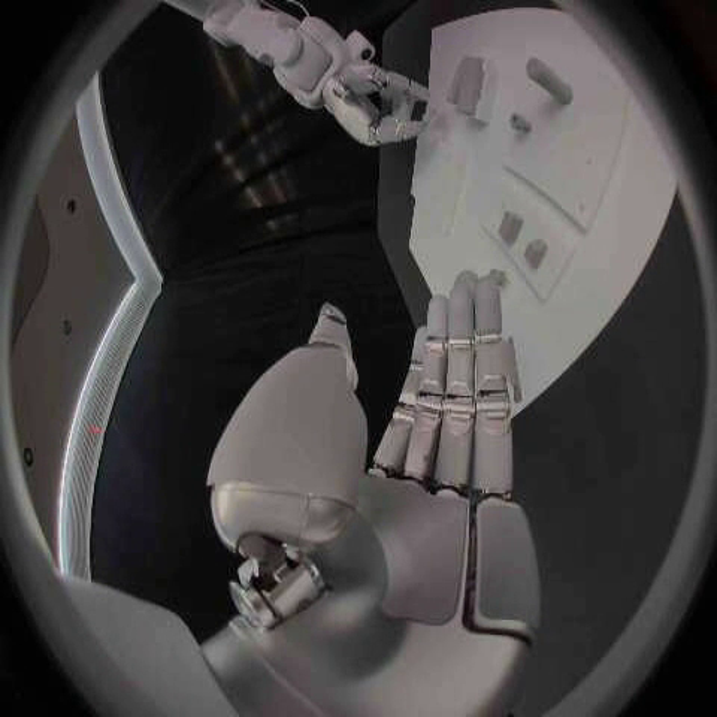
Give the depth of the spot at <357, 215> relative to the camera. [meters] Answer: 1.336 meters
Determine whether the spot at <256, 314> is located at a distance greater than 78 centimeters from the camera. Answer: yes
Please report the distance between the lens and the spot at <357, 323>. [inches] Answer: 40.2 inches
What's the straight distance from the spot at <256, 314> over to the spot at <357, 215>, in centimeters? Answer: 89.5 centimeters
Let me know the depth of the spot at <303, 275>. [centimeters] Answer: 120.8 centimeters
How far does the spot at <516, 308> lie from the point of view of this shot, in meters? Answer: 0.180 meters
